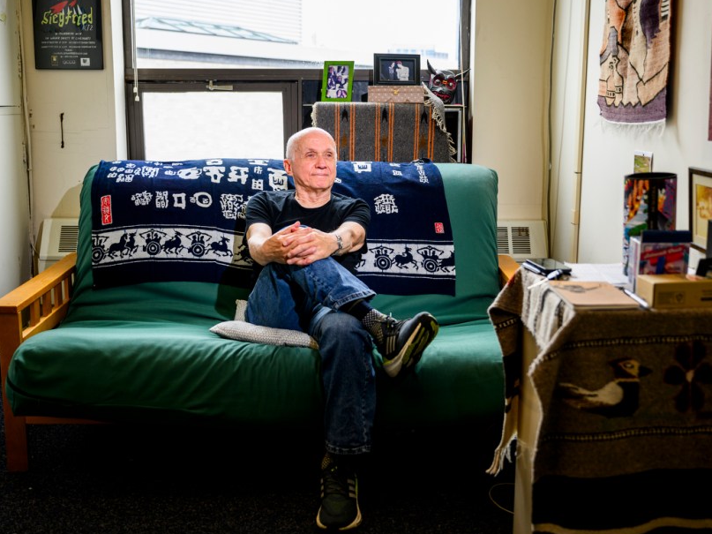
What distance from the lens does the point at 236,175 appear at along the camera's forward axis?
2874 millimetres

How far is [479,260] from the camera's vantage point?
9.28 ft

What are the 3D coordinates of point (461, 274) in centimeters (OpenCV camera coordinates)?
(36, 3, 280)

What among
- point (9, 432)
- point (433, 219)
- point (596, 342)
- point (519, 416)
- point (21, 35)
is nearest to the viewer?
point (596, 342)

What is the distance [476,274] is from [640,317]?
1222 mm

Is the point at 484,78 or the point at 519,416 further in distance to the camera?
the point at 484,78

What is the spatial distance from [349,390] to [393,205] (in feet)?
3.02

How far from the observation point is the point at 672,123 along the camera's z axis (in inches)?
92.3

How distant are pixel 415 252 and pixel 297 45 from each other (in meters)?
1.48

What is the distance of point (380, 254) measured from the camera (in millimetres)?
2794

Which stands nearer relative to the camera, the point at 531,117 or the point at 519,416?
the point at 519,416

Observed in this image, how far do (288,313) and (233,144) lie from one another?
5.32ft

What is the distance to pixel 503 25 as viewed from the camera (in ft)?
11.6

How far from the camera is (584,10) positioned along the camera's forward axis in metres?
3.05

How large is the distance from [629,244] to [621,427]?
0.39m

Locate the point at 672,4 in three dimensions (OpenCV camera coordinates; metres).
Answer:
(0.89, -0.74, 2.30)

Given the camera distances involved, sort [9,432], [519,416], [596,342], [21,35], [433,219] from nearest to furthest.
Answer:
[596,342] < [519,416] < [9,432] < [433,219] < [21,35]

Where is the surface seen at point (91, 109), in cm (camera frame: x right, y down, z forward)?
(-116, -69, 354)

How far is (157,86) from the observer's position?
3.73 m

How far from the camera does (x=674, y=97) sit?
91.7 inches

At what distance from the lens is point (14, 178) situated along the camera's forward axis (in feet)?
11.1

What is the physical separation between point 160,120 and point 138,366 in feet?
6.06

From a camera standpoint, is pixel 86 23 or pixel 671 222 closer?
pixel 671 222
